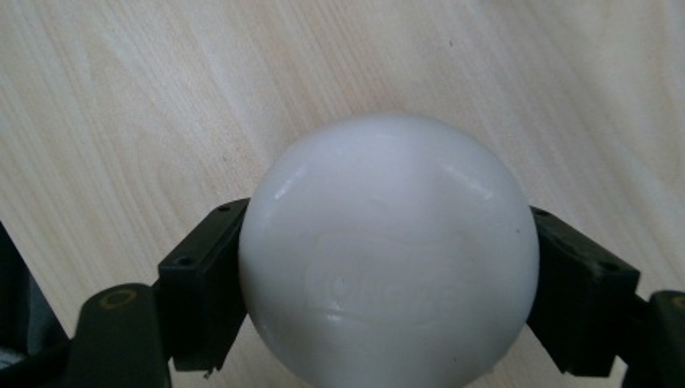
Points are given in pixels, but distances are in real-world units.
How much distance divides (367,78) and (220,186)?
69 millimetres

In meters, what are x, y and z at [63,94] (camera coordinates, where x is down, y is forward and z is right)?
(-0.038, 0.135, -0.108)

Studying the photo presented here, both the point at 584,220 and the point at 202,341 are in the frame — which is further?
the point at 584,220

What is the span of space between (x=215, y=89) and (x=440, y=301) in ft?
0.363

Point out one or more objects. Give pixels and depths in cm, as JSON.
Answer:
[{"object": "white soap bar", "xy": [388, 259], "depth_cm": 6.7}]

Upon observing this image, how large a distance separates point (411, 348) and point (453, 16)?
0.113 metres

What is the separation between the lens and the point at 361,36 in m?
0.128

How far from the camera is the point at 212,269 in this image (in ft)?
0.225

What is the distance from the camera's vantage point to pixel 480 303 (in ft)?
0.224

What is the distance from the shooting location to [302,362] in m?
0.073

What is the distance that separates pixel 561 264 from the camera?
7.2 cm

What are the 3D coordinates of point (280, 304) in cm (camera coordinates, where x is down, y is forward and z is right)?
(2.3, 7.2, -1.3)

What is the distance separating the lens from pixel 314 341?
7.1 cm

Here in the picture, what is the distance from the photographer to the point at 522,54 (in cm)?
12.6

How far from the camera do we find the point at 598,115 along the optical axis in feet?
0.415

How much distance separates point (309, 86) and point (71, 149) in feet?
0.318

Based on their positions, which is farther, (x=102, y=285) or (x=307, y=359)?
(x=102, y=285)
